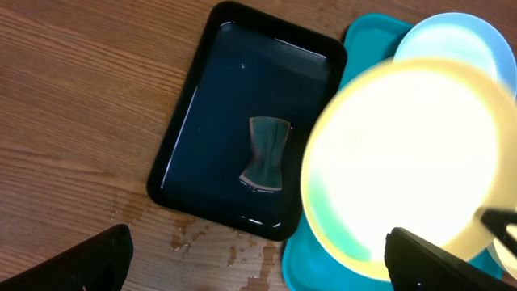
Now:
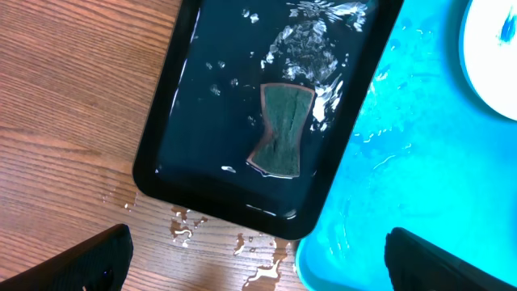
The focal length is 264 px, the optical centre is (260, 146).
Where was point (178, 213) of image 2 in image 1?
[179, 228]
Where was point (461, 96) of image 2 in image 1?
hidden
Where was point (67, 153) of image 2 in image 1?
[86, 175]
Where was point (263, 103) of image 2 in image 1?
[252, 132]
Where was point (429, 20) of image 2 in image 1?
hidden
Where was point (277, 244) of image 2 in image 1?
[265, 255]
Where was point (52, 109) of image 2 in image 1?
[78, 138]
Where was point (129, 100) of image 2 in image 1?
[144, 131]
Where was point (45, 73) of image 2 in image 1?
[77, 109]
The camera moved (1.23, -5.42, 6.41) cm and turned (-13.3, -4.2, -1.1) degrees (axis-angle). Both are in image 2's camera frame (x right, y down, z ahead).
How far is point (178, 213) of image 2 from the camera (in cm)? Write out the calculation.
In image 1: (179, 228)
Lens distortion: small
Without the rotation = (179, 228) rotated by (13.3, 4.2, 1.1) degrees = (202, 162)
Disparity in y = 162 − 213 = -51 px
Pixels from centre = 162 − 146 = 16 px
Depth = (focal length × move down − pixels from centre × move ahead) / disparity = (264 × (-5.42) − 16 × 6.41) / (-51) = (-1430.88 − 102.56) / (-51) = -1533.44 / (-51) = 30.1 cm
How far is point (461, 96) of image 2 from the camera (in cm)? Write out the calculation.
In image 1: hidden, so can't triangulate
Depth by eye ≈ 28.4 cm
